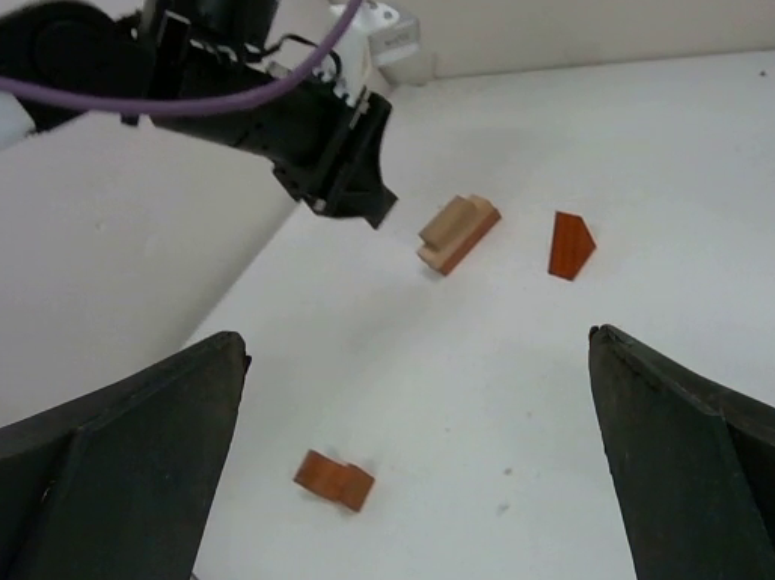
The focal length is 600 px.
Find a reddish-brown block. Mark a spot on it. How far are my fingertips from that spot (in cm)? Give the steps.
Where the fingertips would meet: pixel (414, 340), depth: about 14.9 cm
Reddish-brown block: pixel (572, 247), depth: about 52.6 cm
Ahead = object depth - fingertip depth = 52.6 - 14.9 = 37.7 cm
Right of the fingertips: about 12.6 cm
Down from the fingertips: about -3.3 cm
Distance = sqrt(ahead^2 + right^2 + down^2) = sqrt(37.7^2 + 12.6^2 + (-3.3)^2) = 39.9 cm
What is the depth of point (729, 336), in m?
0.422
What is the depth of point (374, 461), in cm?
51.0
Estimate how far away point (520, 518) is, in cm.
41.4
